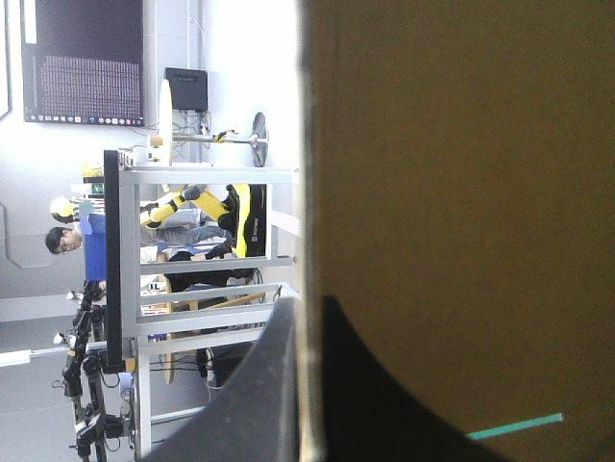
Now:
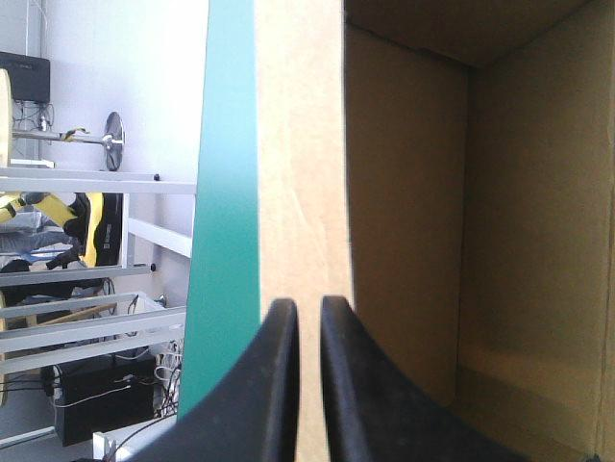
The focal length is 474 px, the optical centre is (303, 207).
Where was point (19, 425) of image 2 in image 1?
[183, 402]
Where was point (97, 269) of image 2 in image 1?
[247, 260]
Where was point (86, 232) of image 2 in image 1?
[237, 225]
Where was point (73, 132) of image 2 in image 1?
[224, 133]
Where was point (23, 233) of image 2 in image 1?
[186, 227]
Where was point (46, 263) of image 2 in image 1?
[205, 254]
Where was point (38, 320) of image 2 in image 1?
[199, 306]
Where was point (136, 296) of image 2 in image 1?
[280, 286]
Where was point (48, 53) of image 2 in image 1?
[205, 65]
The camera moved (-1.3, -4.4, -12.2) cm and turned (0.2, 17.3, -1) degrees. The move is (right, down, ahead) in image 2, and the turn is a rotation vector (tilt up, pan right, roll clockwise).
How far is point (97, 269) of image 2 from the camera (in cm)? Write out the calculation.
In image 1: (247, 260)
Lens distortion: small
Corrected for the turn = (247, 260) rotated by (-0.2, -17.3, 1) degrees = (90, 264)
Parallax in x = 90 - 97 = -7 px, too small to triangulate
Depth ≈ 333.0 cm
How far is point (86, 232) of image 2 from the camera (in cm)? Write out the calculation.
In image 1: (237, 225)
Lens distortion: small
Corrected for the turn = (237, 225) rotated by (-0.2, -17.3, 1) degrees = (79, 226)
Parallax in x = 79 - 86 = -7 px, too small to triangulate
Depth ≈ 361.8 cm
